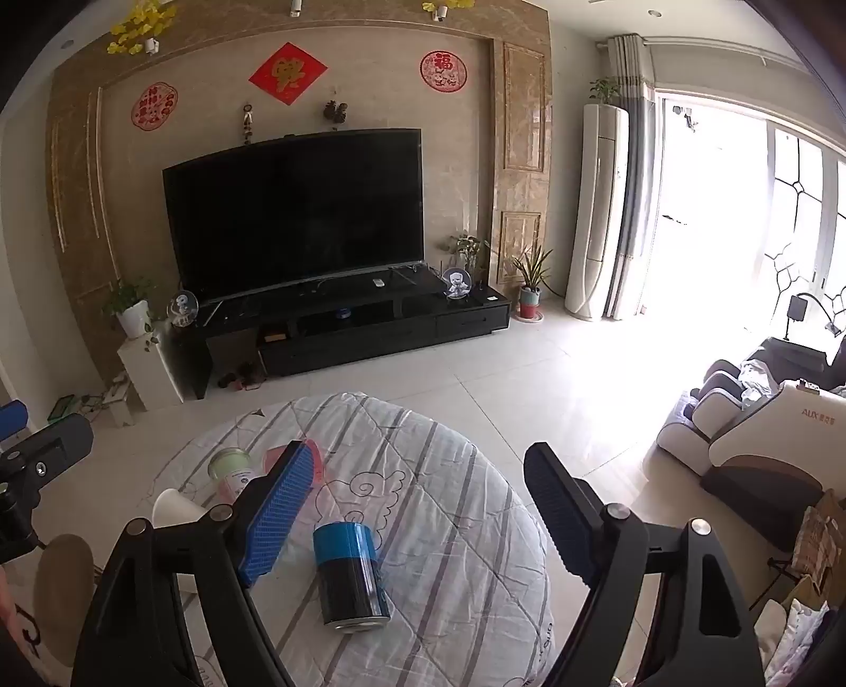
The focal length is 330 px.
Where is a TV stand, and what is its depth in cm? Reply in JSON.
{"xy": [297, 323], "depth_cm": 173.8}
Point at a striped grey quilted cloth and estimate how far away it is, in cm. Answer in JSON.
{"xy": [459, 547], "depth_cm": 32.9}
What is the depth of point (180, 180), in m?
1.143
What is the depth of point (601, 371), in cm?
180.5
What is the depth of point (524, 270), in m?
2.250
